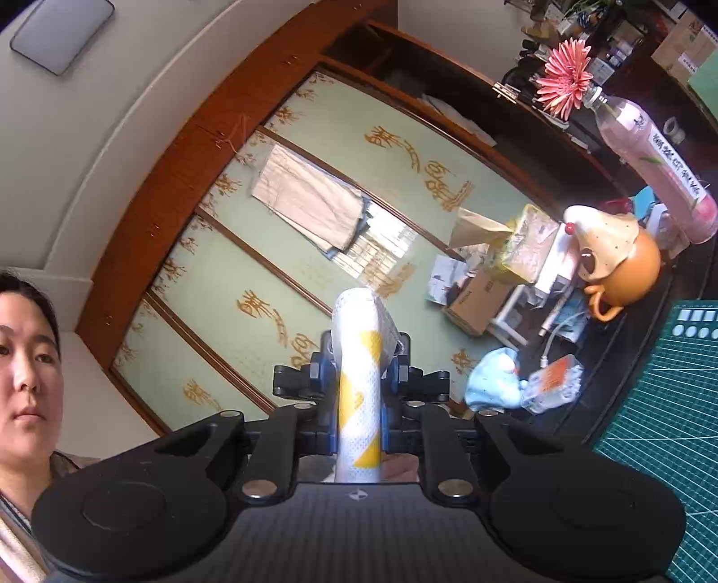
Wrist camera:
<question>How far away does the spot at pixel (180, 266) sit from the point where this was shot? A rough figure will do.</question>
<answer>74 inches</answer>
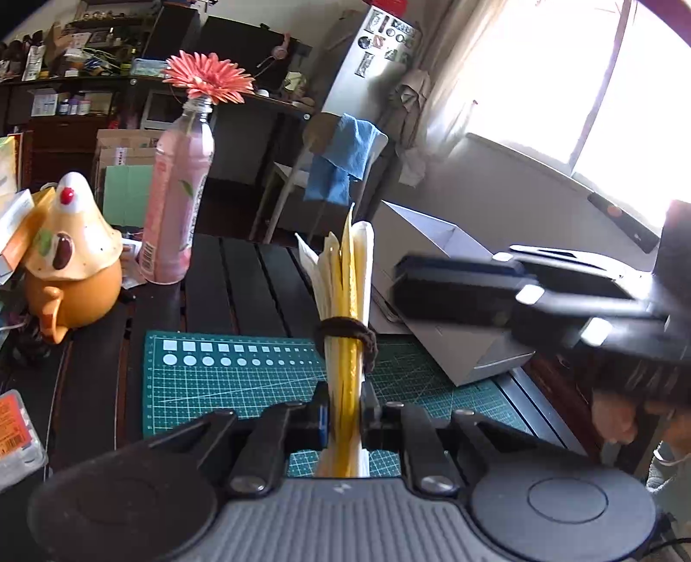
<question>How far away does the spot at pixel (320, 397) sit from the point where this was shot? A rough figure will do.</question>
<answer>4 inches</answer>
